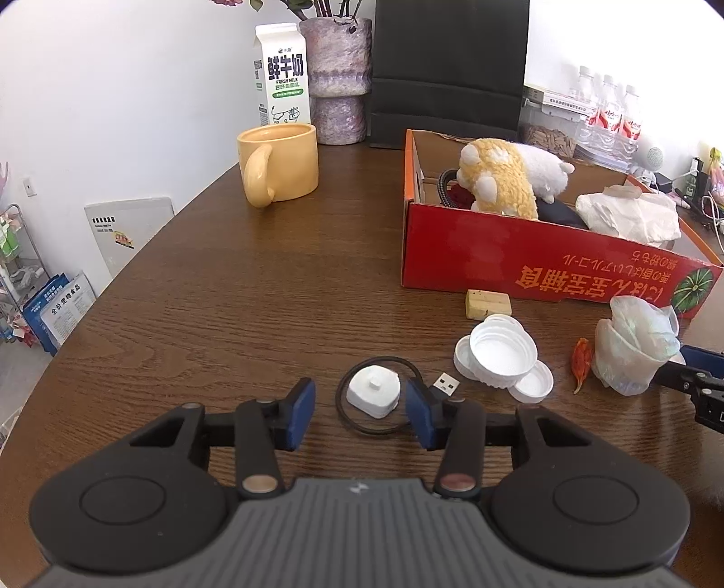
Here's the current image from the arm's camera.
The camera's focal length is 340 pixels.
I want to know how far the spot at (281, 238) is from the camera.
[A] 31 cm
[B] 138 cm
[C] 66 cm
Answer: [A] 31 cm
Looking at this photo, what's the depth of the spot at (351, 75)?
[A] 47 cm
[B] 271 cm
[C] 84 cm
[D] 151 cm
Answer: [A] 47 cm
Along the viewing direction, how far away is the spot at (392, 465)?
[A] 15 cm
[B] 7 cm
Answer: [A] 15 cm
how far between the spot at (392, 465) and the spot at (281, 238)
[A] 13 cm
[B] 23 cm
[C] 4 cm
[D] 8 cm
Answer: [B] 23 cm
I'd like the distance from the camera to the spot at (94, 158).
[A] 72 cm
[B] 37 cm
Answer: [A] 72 cm
